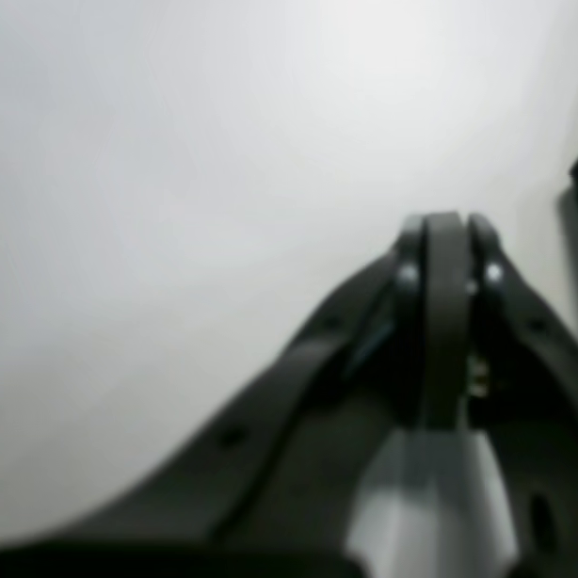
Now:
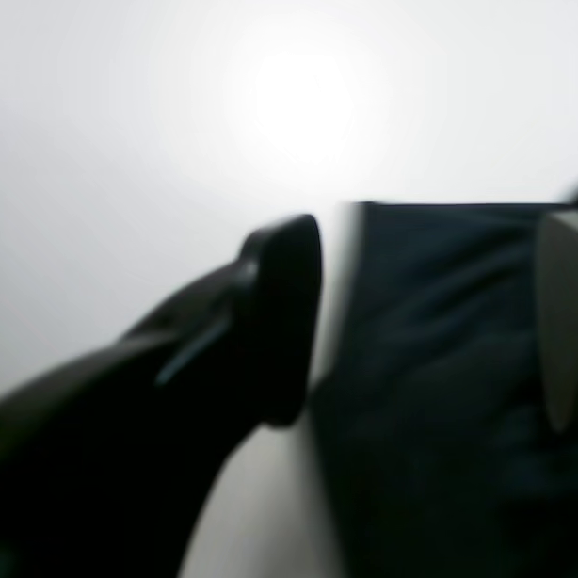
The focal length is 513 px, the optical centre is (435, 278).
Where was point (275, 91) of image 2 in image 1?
out of view
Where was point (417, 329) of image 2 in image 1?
out of view
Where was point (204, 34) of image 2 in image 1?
out of view
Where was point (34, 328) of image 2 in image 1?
out of view
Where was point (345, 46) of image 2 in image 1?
out of view
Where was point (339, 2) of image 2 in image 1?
out of view
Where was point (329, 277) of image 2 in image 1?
out of view
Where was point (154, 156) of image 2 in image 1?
out of view
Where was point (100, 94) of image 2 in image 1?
out of view
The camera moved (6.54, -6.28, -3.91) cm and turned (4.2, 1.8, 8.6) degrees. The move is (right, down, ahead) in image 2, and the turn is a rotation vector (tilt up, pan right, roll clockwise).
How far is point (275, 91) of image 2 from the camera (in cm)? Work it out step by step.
Same point in image 1: out of view, so can't triangulate
Estimated depth ≈ 18.2 cm
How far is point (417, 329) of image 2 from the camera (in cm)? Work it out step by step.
Same point in image 1: out of view, so can't triangulate
Estimated depth ≈ 15.8 cm
